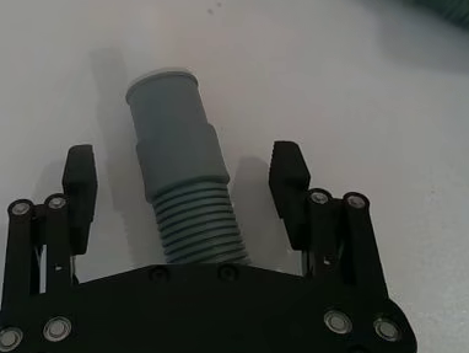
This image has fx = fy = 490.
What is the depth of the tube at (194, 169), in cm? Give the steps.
Real size ≈ 2.3 cm
Opposite edges: (144, 182), (224, 162)
Apparent size = √((224 - 144)² + (182 - 162)²) = 82 px
Depth = focal length · real size / apparent size = 490 · 2.3 / 82 = 13.7 cm
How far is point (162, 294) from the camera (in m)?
0.09
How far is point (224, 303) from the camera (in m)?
0.09
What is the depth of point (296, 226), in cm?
12.4
